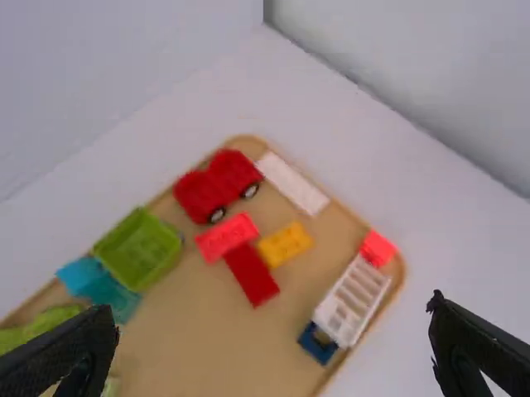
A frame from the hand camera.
<question>From the gripper camera's point of view, where exactly is the red toy vehicle? Please answer with x, y, z in cm using the axes x right, y down, z forward.</question>
<answer>(-6.2, -1.9, 36.9)</answer>
